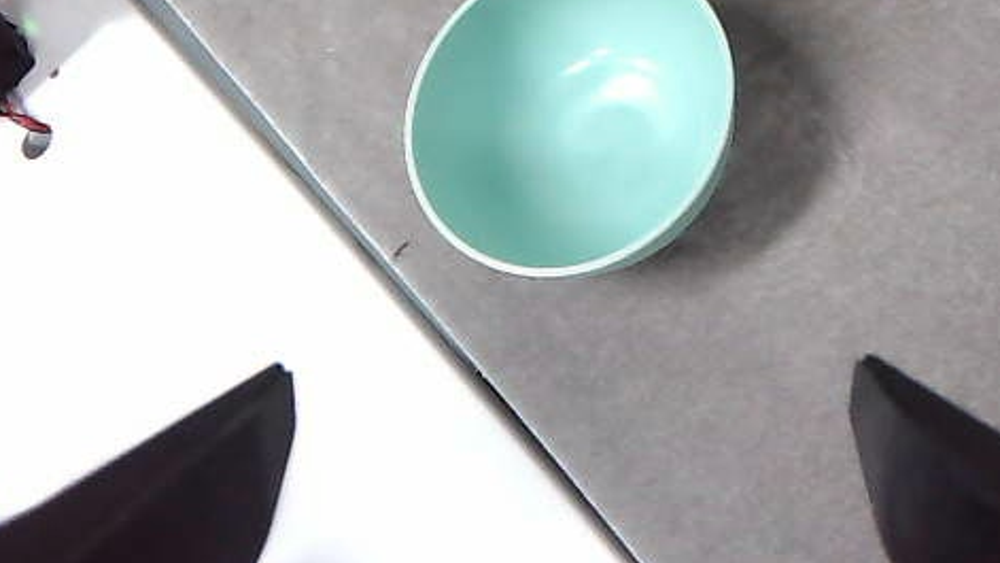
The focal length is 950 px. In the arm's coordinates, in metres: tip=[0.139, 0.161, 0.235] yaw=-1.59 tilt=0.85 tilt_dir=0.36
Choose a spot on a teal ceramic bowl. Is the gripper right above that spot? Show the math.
Teal ceramic bowl: pixel (572, 98)
Where the gripper would land: (831, 501)
Gap right in the picture ≈ -0.084 m
Gap up in the picture ≈ 0.151 m
Picture right, in the arm's axes = (cos(yaw), sin(yaw)) = (cos(-1.59), sin(-1.59)) = (-0.019, -1.000)
Picture up, in the arm's axes = (-sin(yaw), cos(yaw)) = (1.000, -0.019)
Move = gap right · picture right + gap up · picture up = -0.084 · (-0.019, -1.000) + 0.151 · (1.000, -0.019) = (0.153, 0.081) m
Goal = tip + move = (0.139, 0.161) + (0.153, 0.081) = (0.292, 0.242) m
Length of the move = √(0.153² + 0.081²) = 0.173 m
Lined up (within 0.02 m)? 0.173 ≥ 0.02, so no
